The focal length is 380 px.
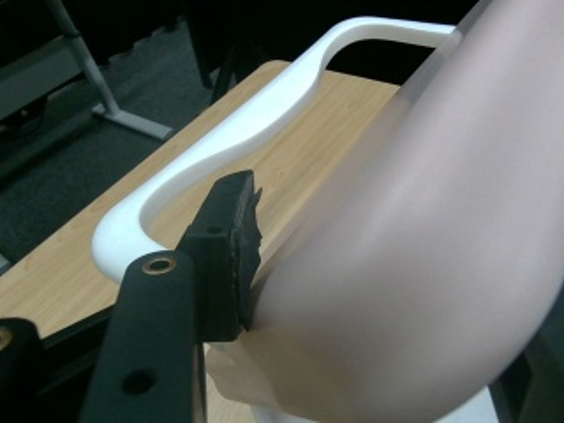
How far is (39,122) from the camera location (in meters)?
1.870

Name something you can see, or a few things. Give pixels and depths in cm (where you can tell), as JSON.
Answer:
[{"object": "pink lid", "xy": [473, 177], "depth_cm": 7.0}, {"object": "handle", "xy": [219, 140]}]

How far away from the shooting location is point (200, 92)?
6.210ft

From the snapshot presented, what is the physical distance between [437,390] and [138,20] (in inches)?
102.49

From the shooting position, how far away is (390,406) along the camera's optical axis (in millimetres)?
67

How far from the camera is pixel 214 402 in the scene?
0.961ft

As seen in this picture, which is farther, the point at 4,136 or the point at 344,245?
the point at 4,136

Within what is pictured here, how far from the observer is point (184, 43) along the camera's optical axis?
2.317 meters

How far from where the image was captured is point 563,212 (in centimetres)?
6.9

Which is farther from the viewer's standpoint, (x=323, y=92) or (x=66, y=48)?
(x=66, y=48)

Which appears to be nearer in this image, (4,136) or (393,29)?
(393,29)

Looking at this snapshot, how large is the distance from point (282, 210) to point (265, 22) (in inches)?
44.70

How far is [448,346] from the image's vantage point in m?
0.062

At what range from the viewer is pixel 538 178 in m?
0.071

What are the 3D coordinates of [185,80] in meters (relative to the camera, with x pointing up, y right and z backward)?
(0.683, -0.497, -2.002)

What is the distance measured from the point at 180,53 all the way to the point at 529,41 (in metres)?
2.394

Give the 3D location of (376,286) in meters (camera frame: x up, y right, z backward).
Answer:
(-0.013, 0.016, -0.066)

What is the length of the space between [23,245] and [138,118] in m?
0.702
